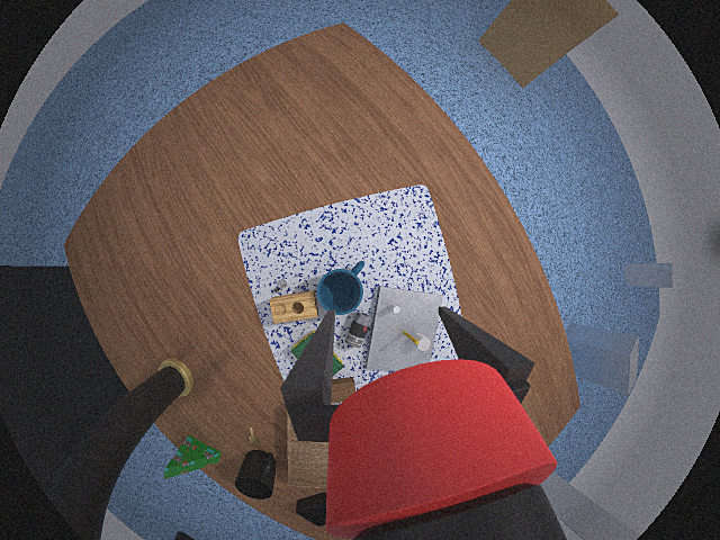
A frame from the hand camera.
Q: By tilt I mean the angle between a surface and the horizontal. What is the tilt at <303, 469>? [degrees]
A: 2
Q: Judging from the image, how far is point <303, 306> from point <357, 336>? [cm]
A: 11.1
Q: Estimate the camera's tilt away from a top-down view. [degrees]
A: 9
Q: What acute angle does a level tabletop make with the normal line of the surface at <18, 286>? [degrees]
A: 0
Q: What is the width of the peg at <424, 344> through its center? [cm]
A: 2.6
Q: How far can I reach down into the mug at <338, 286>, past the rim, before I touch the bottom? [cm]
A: 5.5
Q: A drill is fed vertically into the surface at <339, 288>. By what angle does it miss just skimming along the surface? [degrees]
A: 90
